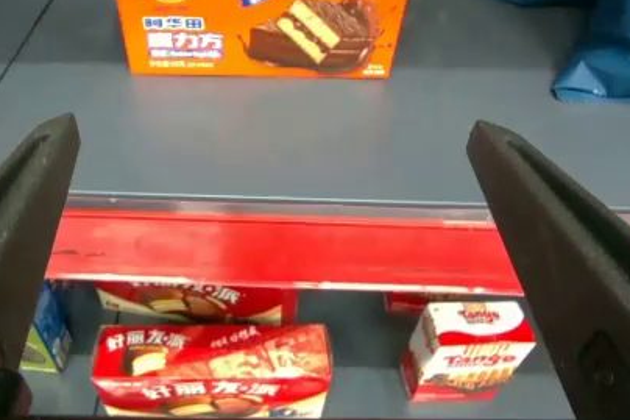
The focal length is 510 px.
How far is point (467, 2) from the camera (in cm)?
43.9
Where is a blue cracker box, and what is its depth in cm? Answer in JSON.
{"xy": [47, 345], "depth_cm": 57.2}
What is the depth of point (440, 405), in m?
0.617
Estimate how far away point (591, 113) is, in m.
0.329
